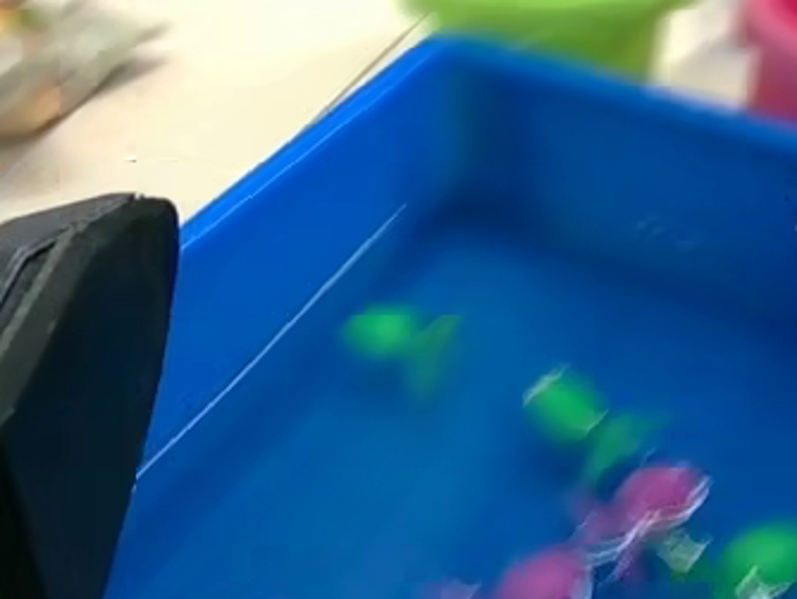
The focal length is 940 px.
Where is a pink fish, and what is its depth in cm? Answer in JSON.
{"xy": [657, 502], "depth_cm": 24.9}
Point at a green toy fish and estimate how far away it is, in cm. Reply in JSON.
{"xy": [566, 406], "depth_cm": 27.9}
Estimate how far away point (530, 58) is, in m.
0.320
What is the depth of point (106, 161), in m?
0.424
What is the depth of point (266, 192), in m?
0.266
